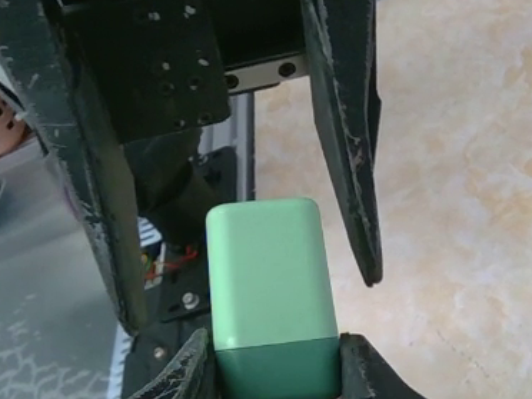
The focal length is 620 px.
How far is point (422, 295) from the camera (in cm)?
43.9
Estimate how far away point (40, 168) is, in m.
0.803
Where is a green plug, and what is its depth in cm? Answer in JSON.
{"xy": [268, 273], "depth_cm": 13.2}
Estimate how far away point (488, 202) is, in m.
0.461
